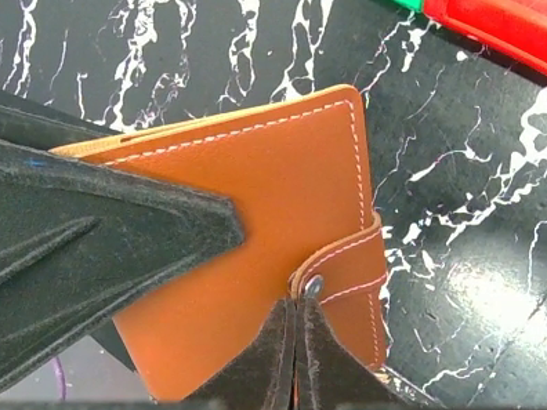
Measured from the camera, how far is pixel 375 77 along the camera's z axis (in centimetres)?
34.9

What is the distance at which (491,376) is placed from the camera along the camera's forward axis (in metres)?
0.32

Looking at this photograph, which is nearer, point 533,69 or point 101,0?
point 533,69

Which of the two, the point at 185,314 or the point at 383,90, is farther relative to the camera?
the point at 383,90

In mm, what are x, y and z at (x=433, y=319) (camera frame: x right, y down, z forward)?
(102, 73, 337)

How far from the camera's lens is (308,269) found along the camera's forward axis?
0.492 ft

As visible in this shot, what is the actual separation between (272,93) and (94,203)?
0.28 metres

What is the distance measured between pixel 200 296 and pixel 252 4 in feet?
0.96

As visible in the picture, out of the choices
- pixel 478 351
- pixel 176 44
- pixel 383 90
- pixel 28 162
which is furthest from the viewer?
pixel 176 44

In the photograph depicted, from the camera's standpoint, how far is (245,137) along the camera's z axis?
0.13 meters

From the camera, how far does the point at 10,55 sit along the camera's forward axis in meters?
0.52

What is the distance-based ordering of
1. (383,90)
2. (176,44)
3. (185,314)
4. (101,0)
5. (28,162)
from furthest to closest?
(101,0), (176,44), (383,90), (185,314), (28,162)

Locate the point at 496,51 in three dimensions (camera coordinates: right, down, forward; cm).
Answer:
(13.0, -8.9, 31.2)

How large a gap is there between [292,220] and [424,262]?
215 mm

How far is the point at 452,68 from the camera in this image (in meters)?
0.33

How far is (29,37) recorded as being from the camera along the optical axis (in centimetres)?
50.2

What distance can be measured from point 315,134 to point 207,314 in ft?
0.19

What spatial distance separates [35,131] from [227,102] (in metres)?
0.28

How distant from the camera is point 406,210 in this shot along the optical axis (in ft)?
1.12

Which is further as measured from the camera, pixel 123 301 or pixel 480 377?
pixel 480 377

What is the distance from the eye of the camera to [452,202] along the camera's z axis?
32.8 centimetres

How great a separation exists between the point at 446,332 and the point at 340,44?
7.78 inches

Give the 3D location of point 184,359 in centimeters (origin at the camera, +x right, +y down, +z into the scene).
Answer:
(-2.6, 4.5, 15.7)
